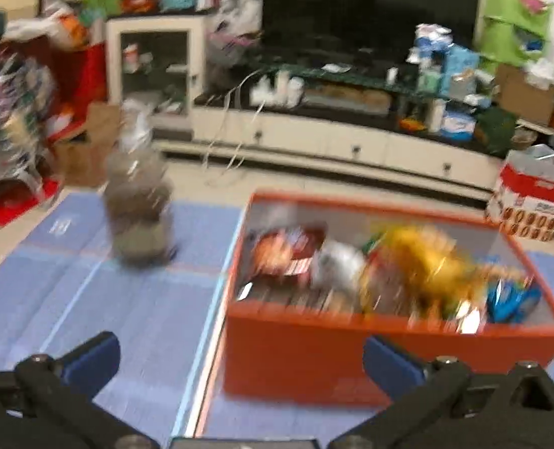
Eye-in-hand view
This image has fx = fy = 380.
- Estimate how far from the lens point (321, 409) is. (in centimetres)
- It's 27.7 cm away.
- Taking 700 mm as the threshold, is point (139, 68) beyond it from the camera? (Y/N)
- Y.
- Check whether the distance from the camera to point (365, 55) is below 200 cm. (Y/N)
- Y.
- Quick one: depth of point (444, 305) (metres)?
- Its depth is about 0.286 m.
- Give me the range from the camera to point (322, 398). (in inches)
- Point (322, 398) sits about 10.7 in away.
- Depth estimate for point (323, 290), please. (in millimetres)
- About 283 mm from the camera.
